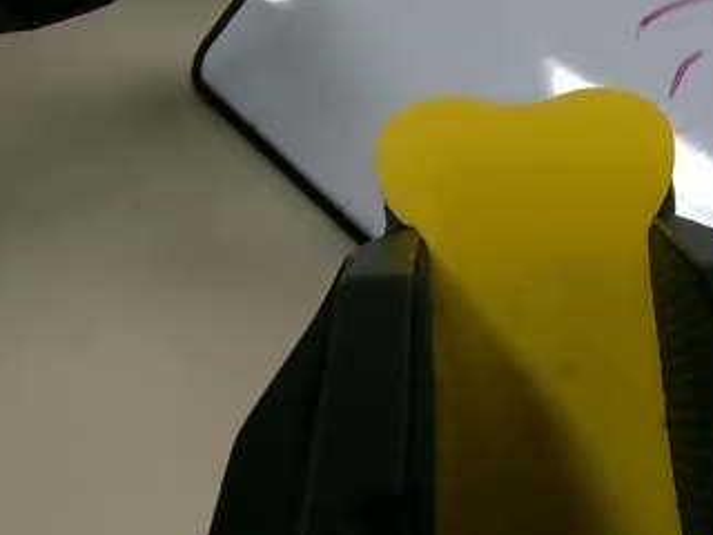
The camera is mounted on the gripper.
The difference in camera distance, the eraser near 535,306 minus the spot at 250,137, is -18 cm.
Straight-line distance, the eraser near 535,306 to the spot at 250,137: 19 cm.
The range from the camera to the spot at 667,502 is 9 cm.
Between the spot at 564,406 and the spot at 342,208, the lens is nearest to the spot at 564,406.
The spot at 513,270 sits 10 cm from the camera.
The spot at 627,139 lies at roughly 10 cm from the camera.
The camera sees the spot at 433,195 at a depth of 10 cm.
